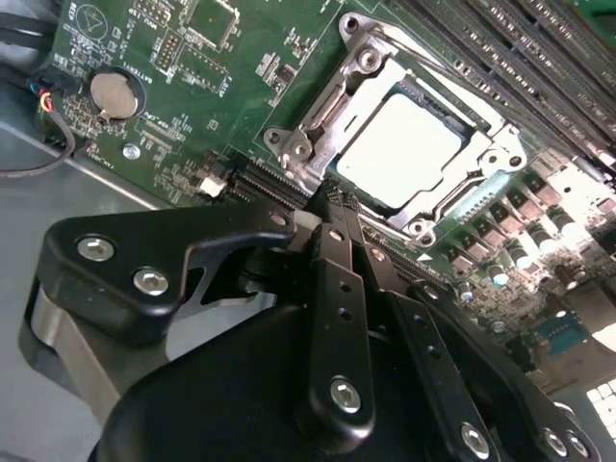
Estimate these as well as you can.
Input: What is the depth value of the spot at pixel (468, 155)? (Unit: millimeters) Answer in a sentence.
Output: The spot at pixel (468, 155) lies at roughly 164 millimeters from the camera.
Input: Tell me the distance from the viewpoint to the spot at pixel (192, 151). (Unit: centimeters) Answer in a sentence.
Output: The spot at pixel (192, 151) appears at a camera distance of 18.0 centimeters.
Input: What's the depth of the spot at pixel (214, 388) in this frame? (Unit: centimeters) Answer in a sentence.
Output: The distance between the lens and the spot at pixel (214, 388) is 6.2 centimeters.
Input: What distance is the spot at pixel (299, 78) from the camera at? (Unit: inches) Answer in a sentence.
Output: Measured from the camera, the spot at pixel (299, 78) is 6.2 inches away.
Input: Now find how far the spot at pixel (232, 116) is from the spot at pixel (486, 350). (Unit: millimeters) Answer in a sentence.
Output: A straight line from the spot at pixel (486, 350) to the spot at pixel (232, 116) would be 134 millimeters long.
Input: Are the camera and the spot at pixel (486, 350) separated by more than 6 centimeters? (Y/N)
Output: Y
